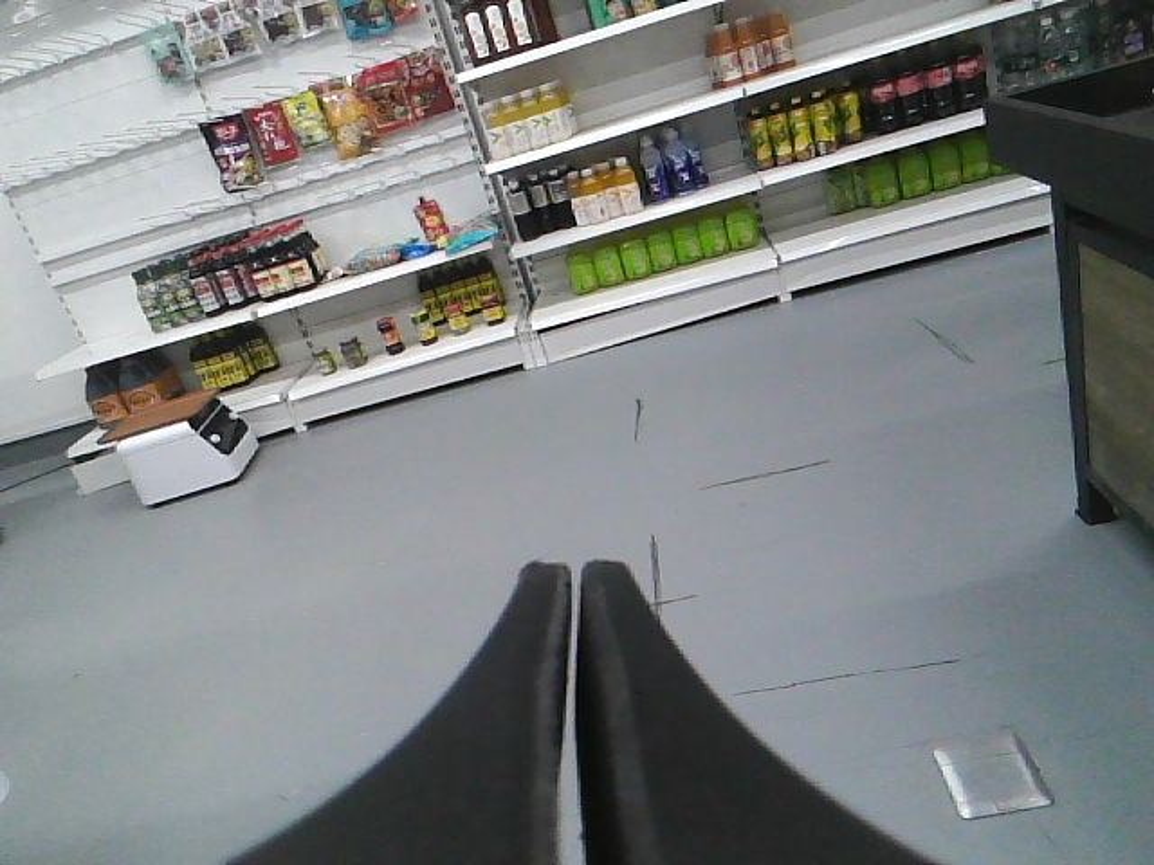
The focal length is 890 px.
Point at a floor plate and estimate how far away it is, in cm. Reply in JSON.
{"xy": [990, 773], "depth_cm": 118.0}
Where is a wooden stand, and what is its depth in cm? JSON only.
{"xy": [1109, 271], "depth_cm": 127.9}
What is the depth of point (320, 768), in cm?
157.6
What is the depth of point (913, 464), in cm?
191.1
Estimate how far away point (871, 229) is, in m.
3.027
